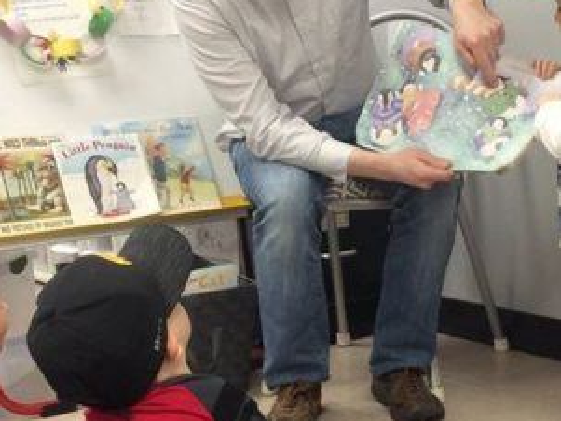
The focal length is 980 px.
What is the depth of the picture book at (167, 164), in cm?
226.8
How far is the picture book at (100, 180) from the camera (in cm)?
217.0
